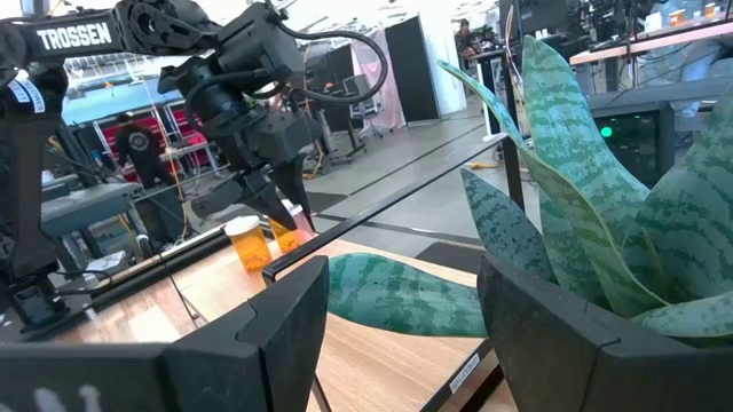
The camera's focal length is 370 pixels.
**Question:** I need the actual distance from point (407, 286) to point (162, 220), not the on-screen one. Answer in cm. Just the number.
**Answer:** 311

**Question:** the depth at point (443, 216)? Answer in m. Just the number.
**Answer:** 2.69

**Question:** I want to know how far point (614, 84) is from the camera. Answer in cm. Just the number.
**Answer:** 264

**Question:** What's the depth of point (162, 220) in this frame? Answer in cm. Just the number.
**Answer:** 279

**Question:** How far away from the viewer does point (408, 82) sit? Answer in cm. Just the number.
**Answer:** 541

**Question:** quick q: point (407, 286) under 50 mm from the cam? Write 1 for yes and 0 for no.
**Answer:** 0

